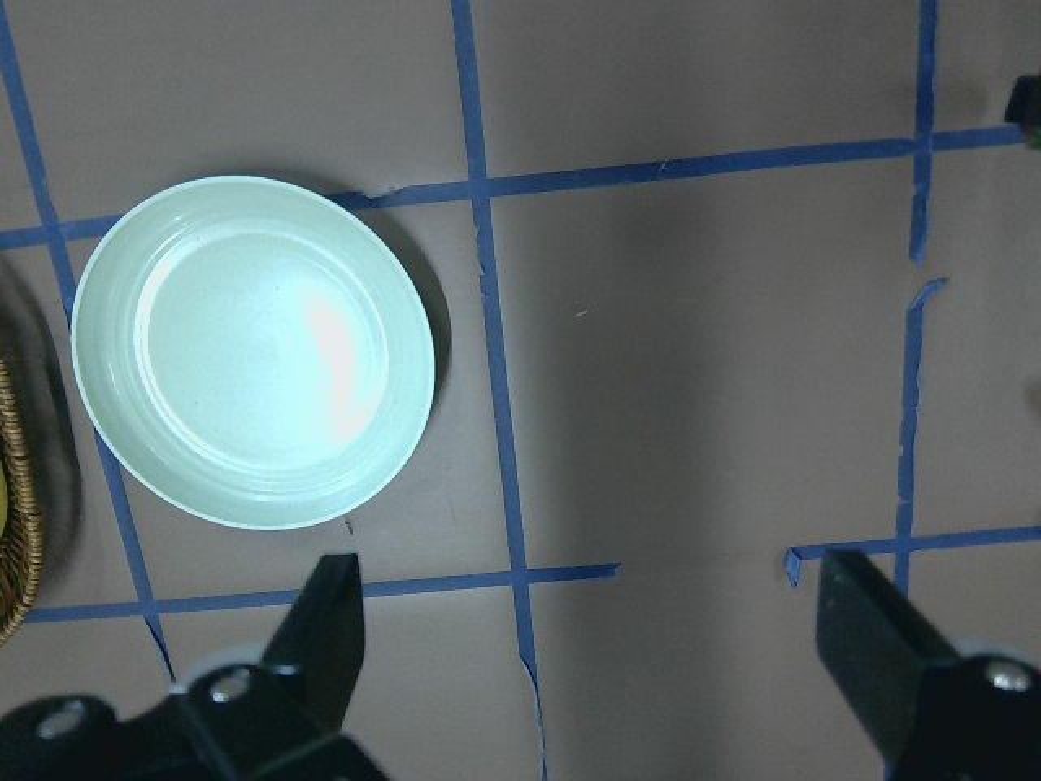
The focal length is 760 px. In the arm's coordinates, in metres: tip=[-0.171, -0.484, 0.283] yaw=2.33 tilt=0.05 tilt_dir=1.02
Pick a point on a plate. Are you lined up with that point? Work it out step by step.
Plate: at (254, 345)
Going straight down, the gripper lands at: (558, 332)
Offset right in the picture ~ -0.171 m
Offset up in the picture ~ -0.003 m
Picture right, in the arm's axes = (cos(yaw), sin(yaw)) = (cos(2.33), sin(2.33)) = (-0.688, 0.725)
Picture up, in the arm's axes = (-sin(yaw), cos(yaw)) = (-0.725, -0.688)
Move = offset right * picture right + offset up * picture up = -0.171 * (-0.688, 0.725) + (-0.003) * (-0.725, -0.688) = (0.120, -0.122) m
Target = tip + move = (-0.171, -0.484) + (0.120, -0.122) = (-0.051, -0.606) m
Length of the move = sqrt(0.120**2 + (-0.122)**2) = 0.171 m
Lined up (within 0.02 m)? 0.171 >= 0.02, so no
